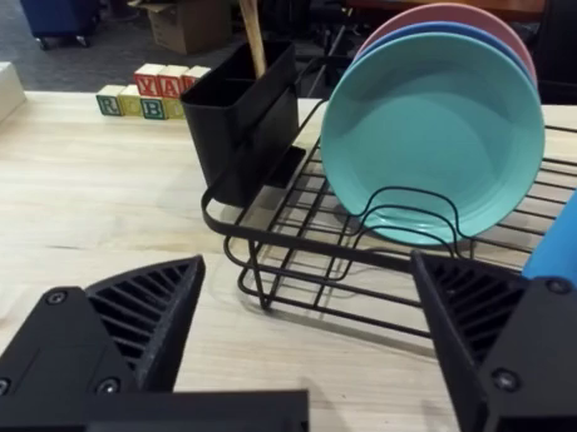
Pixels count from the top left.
Measured across, the teal plate located at (434, 125) comes to 0.174m.
In camera coordinates, the teal plate located at (434, 125) has a depth of 0.381m.
